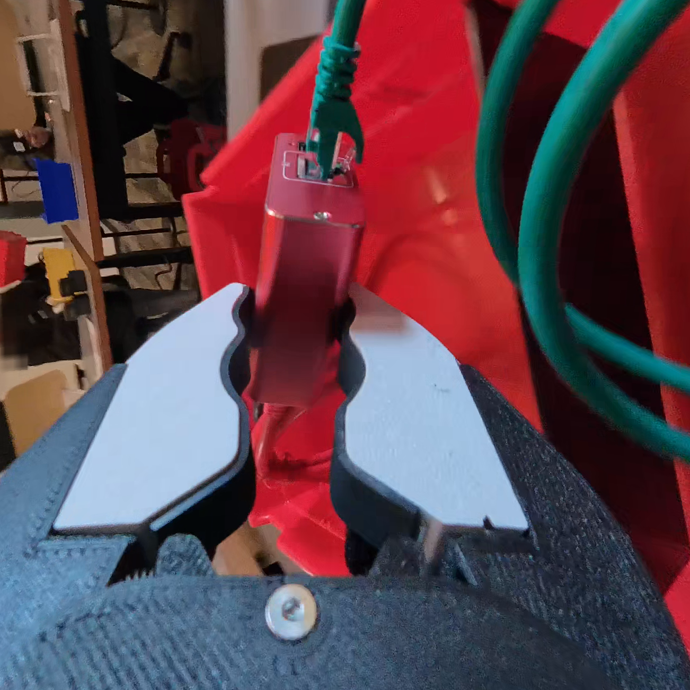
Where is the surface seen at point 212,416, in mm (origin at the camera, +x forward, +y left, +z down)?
(79, 26, 14)

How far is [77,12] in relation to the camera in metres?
1.120

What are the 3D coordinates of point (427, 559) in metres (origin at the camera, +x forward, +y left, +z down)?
(0.068, -0.012, 0.032)

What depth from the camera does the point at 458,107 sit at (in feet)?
0.584

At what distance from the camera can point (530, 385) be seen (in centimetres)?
21.5

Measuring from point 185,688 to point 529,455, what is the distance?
62mm

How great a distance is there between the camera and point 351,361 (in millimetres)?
101

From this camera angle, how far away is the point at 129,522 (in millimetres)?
61

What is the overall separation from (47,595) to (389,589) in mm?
43

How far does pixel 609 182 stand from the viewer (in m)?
0.161

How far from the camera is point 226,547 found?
51.6 cm

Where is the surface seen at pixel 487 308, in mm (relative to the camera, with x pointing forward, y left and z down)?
(223, -69, -19)

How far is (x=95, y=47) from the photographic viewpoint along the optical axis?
3.739 ft

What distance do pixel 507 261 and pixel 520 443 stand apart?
0.051 meters

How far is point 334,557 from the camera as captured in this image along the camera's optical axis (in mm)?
220

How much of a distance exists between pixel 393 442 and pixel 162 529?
0.040m
